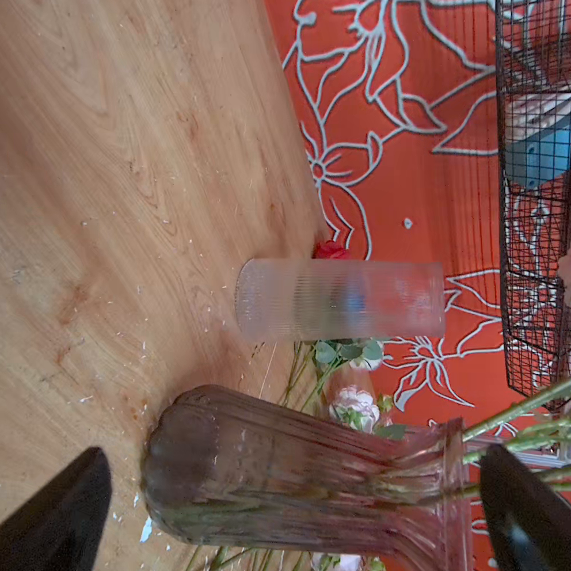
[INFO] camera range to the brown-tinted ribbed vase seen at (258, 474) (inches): 10
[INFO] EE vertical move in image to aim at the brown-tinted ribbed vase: down
